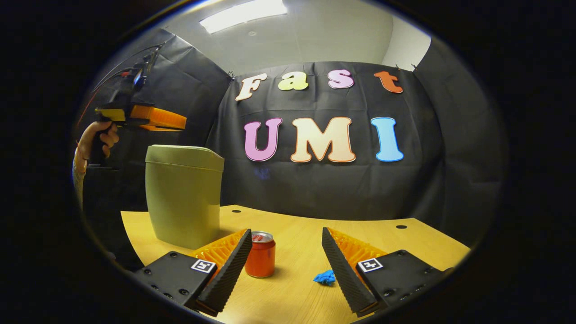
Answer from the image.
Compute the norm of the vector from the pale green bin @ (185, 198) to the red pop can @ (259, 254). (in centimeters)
20.6 cm
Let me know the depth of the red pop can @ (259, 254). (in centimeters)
19.0 cm
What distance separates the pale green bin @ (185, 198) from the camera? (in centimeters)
24.6 cm
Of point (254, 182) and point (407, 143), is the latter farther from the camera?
no
